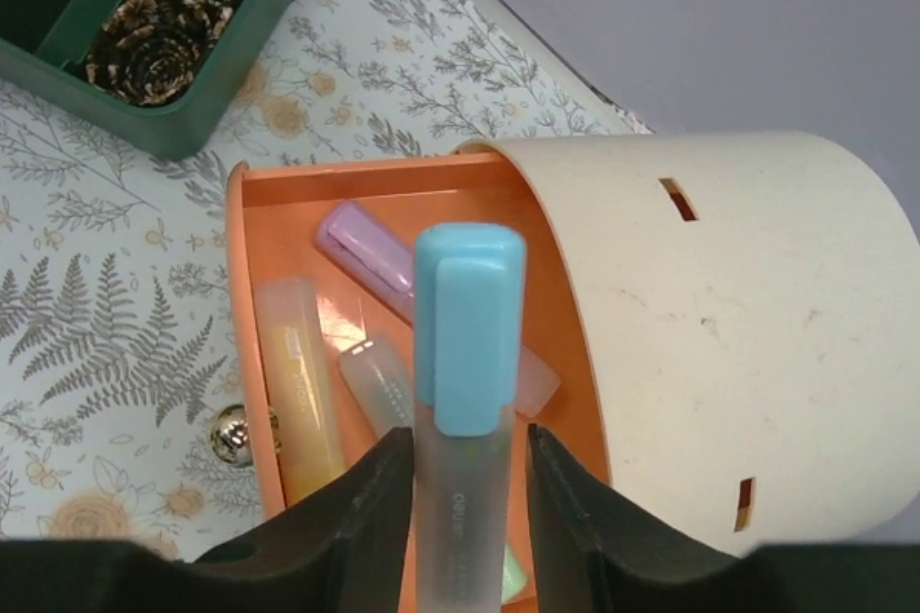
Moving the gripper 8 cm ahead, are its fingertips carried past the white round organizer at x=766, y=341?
yep
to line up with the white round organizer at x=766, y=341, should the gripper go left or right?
right
